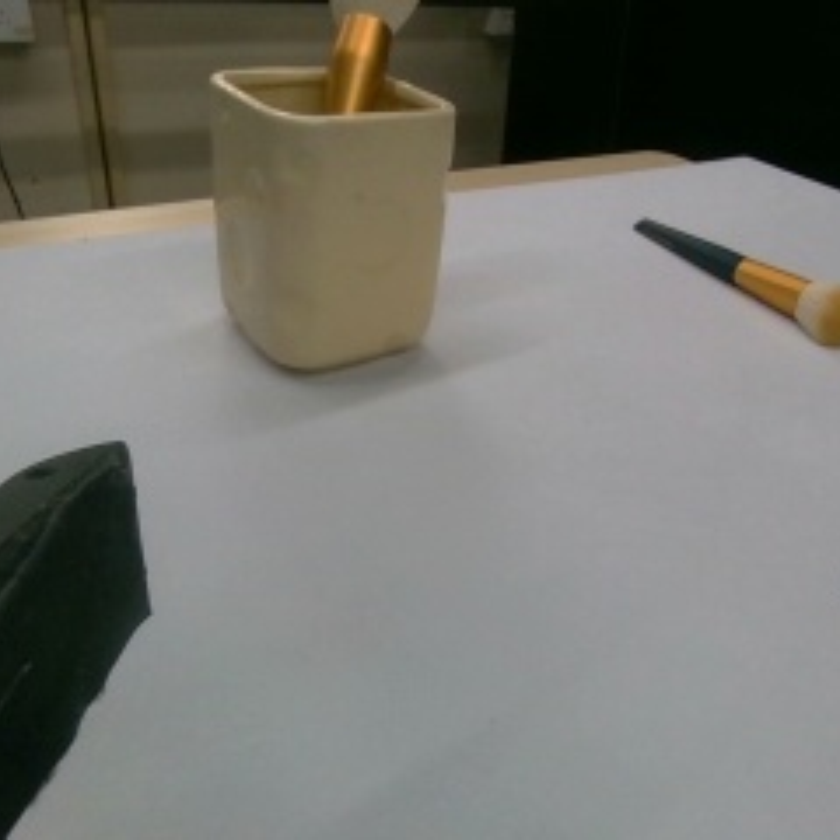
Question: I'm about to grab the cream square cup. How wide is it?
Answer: approx. 9.5cm

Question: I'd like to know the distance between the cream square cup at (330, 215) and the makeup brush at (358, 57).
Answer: approx. 8.1cm

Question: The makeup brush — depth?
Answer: approx. 31.8cm

